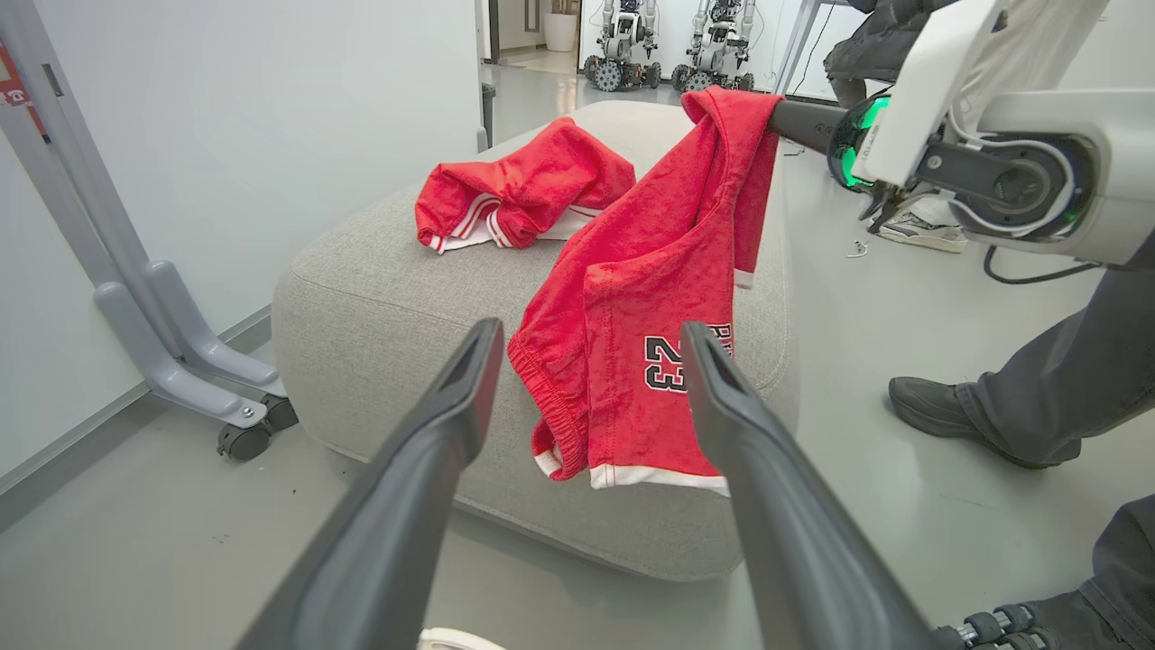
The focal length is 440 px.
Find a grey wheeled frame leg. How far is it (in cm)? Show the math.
Position in the image: (174, 382)
Endpoints: (97, 305), (263, 447)
Size in pixels = sqrt((263 - 97)**2 + (447 - 305)**2) = 218 px
True size ~ 28.2 cm
Distance = focal length * true size / size in pixels = 440 * 28.2 / 218 = 56.9 cm
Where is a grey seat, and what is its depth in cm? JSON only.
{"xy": [379, 303], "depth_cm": 41.0}
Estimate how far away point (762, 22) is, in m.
3.412
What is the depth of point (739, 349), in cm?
37.0
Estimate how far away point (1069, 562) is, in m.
0.578
